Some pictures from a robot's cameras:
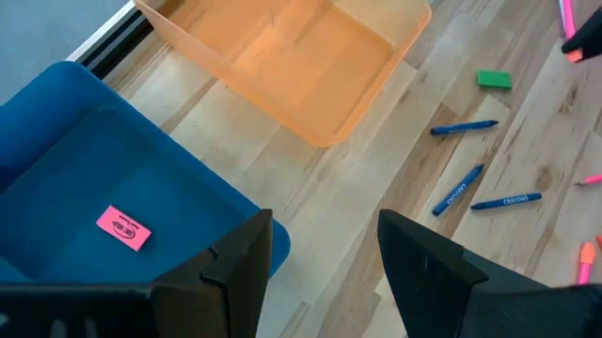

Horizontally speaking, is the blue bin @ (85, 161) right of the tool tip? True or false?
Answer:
False.
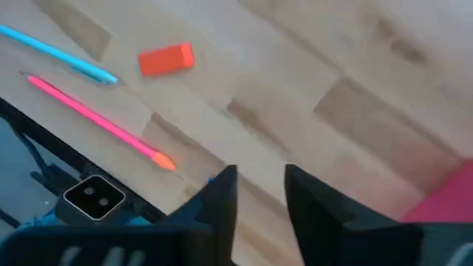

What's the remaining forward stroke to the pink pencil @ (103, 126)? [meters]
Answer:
The gripper's remaining advance to be level with the pink pencil @ (103, 126) is 0.136 m.
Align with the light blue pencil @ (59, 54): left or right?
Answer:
Measured against the claw, the light blue pencil @ (59, 54) lies left.
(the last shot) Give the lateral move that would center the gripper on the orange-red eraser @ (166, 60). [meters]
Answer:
The lateral offset of the orange-red eraser @ (166, 60) from the gripper fingertips is 0.078 m left.
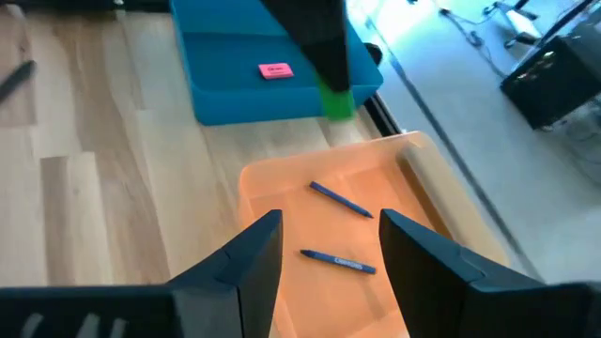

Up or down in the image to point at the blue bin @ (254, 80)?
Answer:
The gripper, to aim squarely at the blue bin @ (254, 80), must move in the image up.
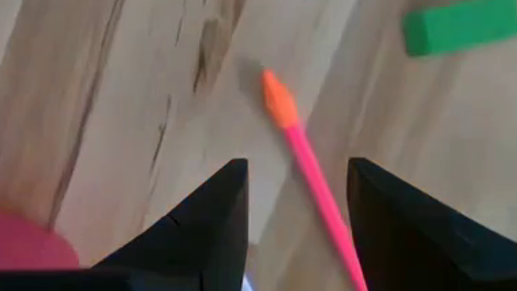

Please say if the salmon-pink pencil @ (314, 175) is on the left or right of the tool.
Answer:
Relative to my fingers, the salmon-pink pencil @ (314, 175) is on my right.
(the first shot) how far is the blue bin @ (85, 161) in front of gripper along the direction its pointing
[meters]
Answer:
Along the tool axis, the blue bin @ (85, 161) sits beyond the tool tip by 0.191 m.
